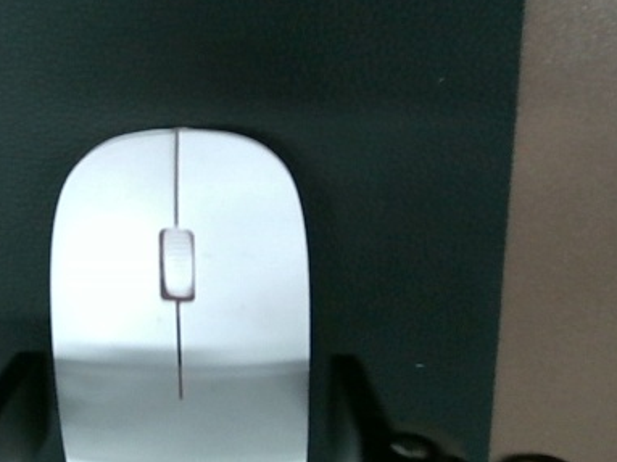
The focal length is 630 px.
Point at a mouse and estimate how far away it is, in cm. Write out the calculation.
Pixel: (179, 271)
Edges: (52, 335), (310, 335)
Size in pixels = 310 - 52 = 258 px
True size ≈ 5.7 cm
Depth = focal length · true size / size in pixels = 630 · 5.7 / 258 = 13.9 cm
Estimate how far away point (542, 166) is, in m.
0.150
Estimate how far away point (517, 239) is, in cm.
15.4
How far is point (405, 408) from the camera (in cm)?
16.5
